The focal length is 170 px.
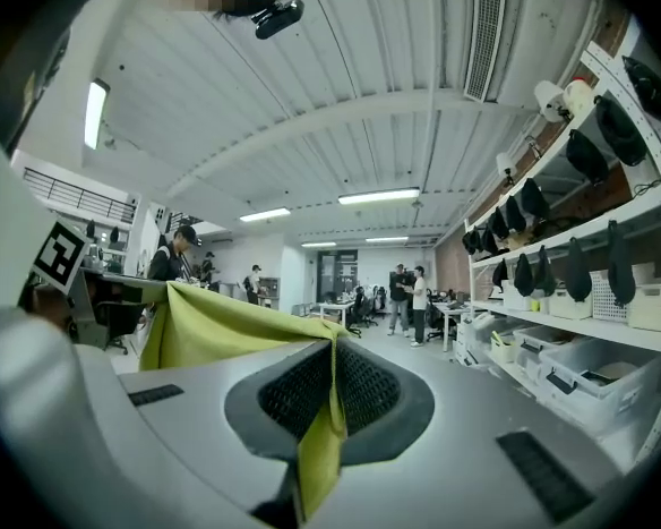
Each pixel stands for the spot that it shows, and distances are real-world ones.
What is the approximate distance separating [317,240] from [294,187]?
100.61 inches

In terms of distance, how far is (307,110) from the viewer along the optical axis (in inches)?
52.89

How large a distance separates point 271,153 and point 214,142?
2.528ft

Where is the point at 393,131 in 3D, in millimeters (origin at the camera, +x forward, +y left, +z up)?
(1541, -699, 1485)

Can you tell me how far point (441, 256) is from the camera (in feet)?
15.331

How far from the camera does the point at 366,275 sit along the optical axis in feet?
16.916

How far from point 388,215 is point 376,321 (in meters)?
3.238

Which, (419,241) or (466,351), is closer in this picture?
(466,351)

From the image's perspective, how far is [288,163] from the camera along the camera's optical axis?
2199 mm

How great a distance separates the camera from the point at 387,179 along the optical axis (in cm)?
246.6

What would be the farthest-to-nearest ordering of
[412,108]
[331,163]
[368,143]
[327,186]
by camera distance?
[327,186] → [331,163] → [368,143] → [412,108]

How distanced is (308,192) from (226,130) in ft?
5.613

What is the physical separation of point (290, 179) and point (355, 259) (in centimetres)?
327.5

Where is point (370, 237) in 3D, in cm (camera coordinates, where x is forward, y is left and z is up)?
(489.4, -118.0, 79.6)

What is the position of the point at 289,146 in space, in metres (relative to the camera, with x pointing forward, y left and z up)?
(1.858, 0.534, 1.475)

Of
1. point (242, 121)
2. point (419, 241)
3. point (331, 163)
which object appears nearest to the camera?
point (242, 121)

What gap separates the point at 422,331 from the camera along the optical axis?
2945 mm

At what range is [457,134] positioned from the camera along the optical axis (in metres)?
1.360

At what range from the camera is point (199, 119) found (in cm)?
126.6

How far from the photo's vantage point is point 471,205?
91.78 inches

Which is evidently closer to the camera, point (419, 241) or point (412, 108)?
point (412, 108)

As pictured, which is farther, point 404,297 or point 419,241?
point 419,241

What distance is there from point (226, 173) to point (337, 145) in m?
1.841
